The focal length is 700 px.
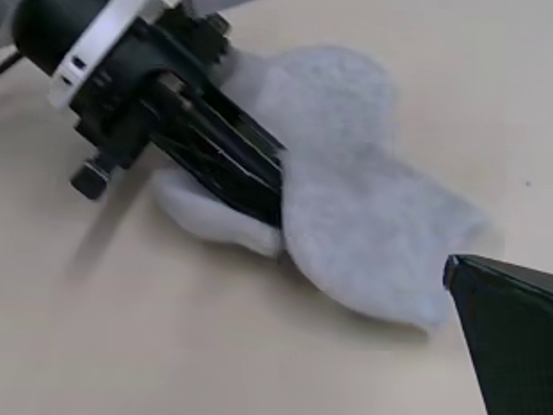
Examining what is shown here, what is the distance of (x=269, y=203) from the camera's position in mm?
263

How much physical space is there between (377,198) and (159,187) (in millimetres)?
84

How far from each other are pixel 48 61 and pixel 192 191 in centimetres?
7.5

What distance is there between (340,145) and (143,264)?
91 mm

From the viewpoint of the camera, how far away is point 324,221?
256 millimetres

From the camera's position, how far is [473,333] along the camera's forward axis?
0.104 meters

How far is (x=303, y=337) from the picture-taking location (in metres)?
0.240

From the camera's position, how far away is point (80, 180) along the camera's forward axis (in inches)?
10.17

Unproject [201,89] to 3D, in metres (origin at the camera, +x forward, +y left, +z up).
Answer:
(0.257, 0.028, 0.043)

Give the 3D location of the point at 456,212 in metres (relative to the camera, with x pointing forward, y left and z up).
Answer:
(0.264, -0.063, -0.002)

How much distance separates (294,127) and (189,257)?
68 mm

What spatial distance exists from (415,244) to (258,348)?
0.217 feet

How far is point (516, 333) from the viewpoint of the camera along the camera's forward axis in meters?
0.091

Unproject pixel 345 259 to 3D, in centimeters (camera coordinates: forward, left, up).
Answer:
(24.6, -2.3, -1.7)

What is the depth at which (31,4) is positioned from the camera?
0.820ft

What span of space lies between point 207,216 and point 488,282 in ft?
0.566

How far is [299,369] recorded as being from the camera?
0.232m

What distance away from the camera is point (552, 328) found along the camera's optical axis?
83mm
